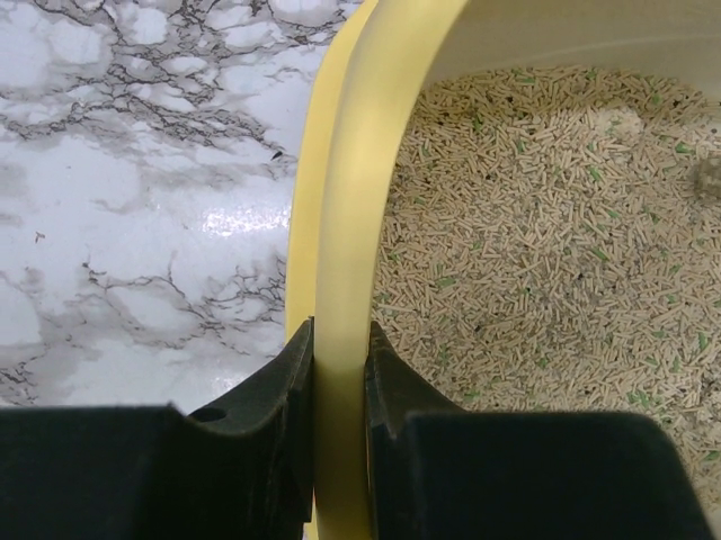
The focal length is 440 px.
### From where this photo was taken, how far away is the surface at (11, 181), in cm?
26.3

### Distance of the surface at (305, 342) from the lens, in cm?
11.9

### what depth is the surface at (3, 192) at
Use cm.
26.4

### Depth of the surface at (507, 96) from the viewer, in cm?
21.7

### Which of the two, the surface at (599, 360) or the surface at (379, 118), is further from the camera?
surface at (599, 360)

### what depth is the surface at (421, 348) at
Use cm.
22.5

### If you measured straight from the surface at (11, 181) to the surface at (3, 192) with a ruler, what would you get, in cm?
0.9

